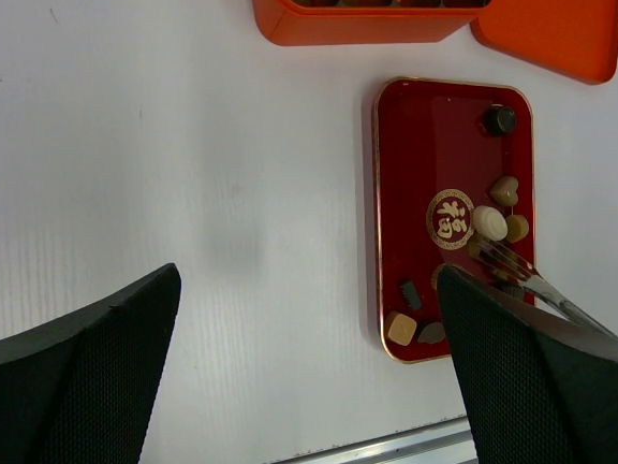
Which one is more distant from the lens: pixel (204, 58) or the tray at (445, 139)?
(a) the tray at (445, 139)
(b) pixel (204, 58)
(a) the tray at (445, 139)
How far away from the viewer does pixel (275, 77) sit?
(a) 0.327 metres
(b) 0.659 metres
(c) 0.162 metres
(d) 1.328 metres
(a) 0.327 metres
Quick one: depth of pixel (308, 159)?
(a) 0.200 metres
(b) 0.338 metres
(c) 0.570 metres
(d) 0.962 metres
(b) 0.338 metres
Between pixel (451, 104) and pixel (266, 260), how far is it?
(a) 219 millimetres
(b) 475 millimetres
(a) 219 millimetres
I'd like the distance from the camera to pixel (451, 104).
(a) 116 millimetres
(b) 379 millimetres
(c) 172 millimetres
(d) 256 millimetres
(b) 379 millimetres
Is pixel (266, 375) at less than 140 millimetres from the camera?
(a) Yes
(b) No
(b) No
